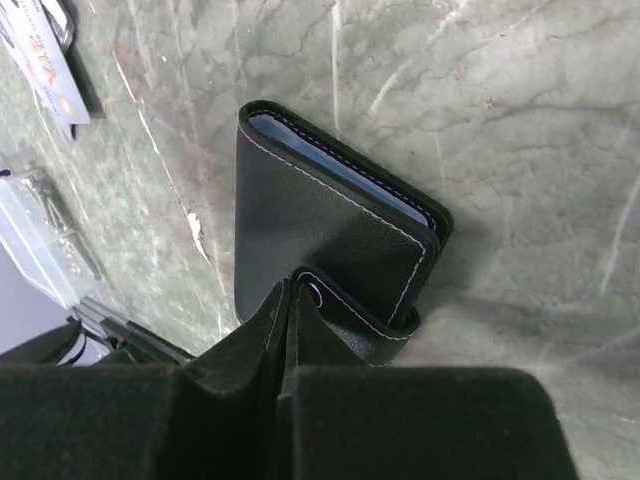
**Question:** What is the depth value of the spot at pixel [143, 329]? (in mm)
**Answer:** ~383 mm.

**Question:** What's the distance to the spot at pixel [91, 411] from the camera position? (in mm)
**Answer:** ~31 mm.

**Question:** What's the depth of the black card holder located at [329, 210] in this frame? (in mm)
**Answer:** ~123 mm.

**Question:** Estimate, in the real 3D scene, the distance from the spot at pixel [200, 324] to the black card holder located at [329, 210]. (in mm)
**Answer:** ~178 mm.

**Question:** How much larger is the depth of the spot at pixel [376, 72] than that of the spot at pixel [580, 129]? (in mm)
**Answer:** ~21 mm.

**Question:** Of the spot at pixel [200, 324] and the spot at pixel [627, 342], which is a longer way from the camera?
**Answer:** The spot at pixel [200, 324].

